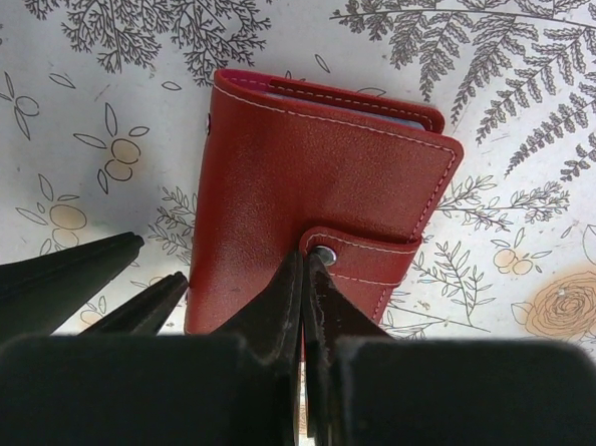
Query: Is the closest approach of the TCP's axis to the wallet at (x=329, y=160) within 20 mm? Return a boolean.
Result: False
